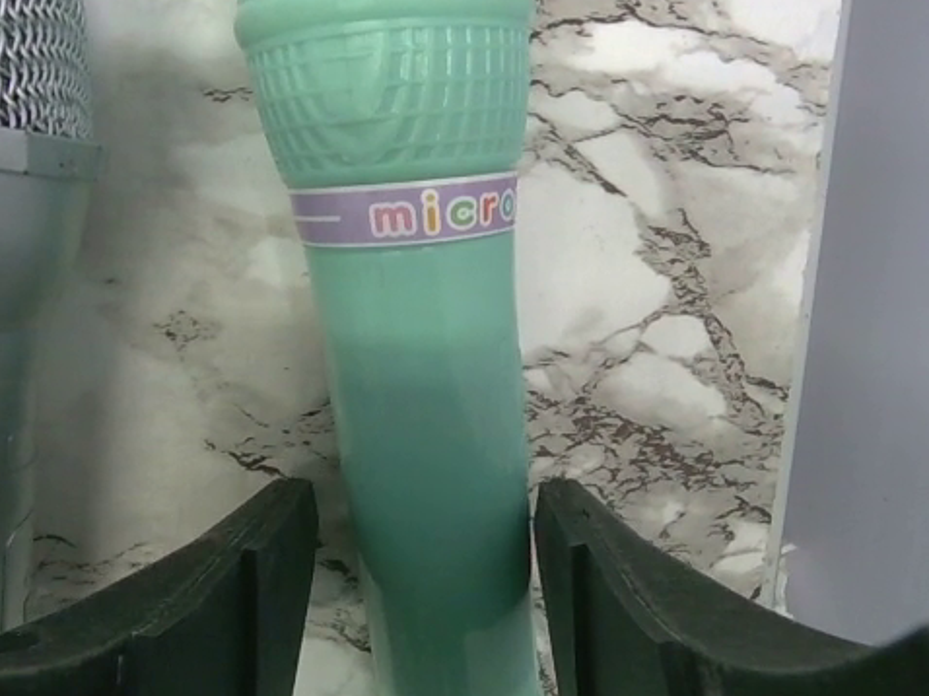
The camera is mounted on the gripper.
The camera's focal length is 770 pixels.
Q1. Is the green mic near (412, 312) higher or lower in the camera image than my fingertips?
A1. higher

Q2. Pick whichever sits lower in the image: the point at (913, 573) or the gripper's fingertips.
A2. the point at (913, 573)

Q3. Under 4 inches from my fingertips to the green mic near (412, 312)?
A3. yes

